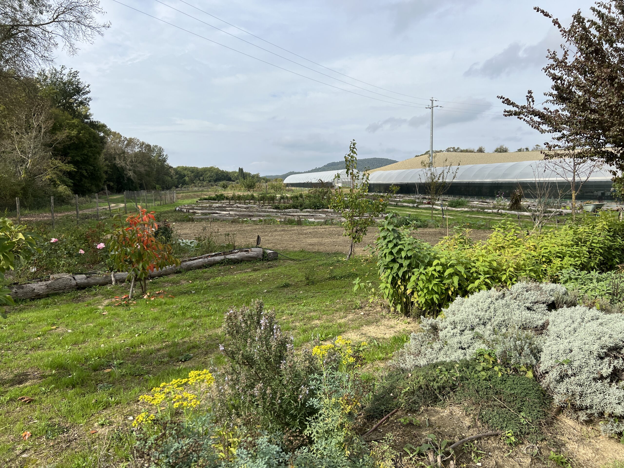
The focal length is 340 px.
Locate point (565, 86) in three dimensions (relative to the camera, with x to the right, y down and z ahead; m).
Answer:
(4.74, -2.76, 6.38)

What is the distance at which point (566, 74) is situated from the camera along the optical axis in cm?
640

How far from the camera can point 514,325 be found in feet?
10.0

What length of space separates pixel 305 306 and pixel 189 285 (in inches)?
115

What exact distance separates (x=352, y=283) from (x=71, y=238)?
24.4 ft

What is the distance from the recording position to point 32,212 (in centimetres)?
2142

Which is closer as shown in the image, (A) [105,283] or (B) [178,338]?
(B) [178,338]

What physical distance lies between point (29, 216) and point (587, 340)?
24689mm

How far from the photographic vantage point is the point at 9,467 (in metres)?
2.30

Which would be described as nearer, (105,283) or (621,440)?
(621,440)

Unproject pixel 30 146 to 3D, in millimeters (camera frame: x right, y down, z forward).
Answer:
(-19044, -5887, 23000)

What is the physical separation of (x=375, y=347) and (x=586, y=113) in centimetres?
553

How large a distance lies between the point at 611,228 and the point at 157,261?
8857mm

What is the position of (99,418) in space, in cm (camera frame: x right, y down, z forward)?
(-177, 154, 284)

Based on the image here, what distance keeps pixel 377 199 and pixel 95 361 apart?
7264mm

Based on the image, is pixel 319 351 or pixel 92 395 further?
pixel 92 395

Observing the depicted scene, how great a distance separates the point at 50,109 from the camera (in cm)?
2653

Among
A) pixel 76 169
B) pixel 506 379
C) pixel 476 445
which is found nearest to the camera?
pixel 476 445

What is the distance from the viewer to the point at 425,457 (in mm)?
2082

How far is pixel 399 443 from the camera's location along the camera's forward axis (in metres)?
2.21

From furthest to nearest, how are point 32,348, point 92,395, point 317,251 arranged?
point 317,251, point 32,348, point 92,395

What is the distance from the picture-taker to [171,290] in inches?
273

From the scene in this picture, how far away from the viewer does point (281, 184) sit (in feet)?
143
